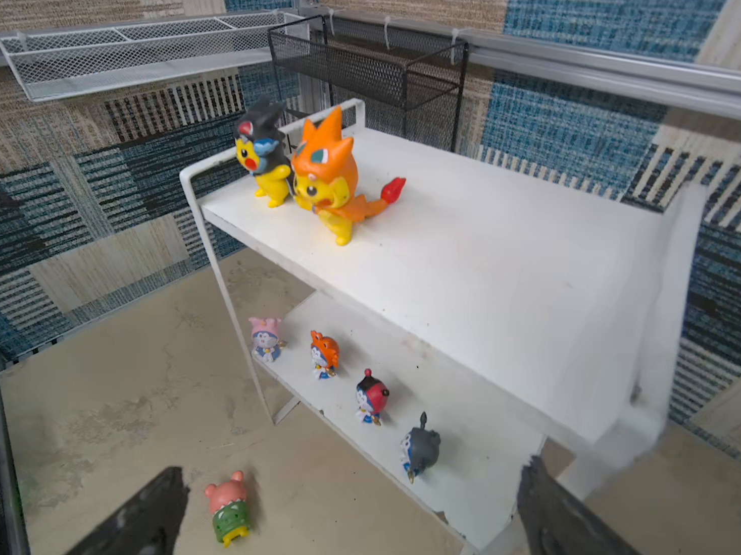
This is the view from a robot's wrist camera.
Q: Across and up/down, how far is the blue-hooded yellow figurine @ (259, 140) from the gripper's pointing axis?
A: left: 0.058 m and up: 0.073 m
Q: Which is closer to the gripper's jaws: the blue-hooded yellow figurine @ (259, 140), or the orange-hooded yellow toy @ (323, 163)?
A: the orange-hooded yellow toy
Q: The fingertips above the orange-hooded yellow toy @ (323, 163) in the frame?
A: no
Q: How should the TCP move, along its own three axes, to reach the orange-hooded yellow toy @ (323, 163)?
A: left: 0.014 m, up: 0.065 m and forward: 0.133 m
